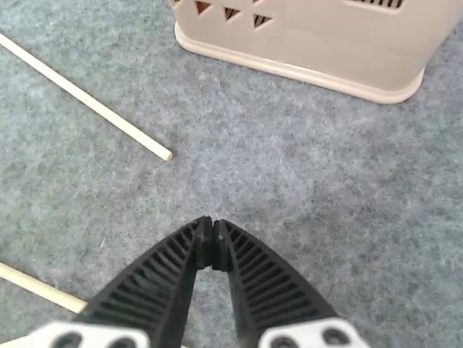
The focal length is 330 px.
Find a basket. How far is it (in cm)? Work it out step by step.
Location: (304, 40)
Endpoints: (192, 52), (433, 52)
Apparent size = 433 - 192 = 241 px
Real size ≈ 12.7 cm
Depth = focal length * real size / apparent size = 330 * 12.7 / 241 = 17.4 cm
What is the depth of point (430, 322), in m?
0.140
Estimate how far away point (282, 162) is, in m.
0.170
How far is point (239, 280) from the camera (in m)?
0.092
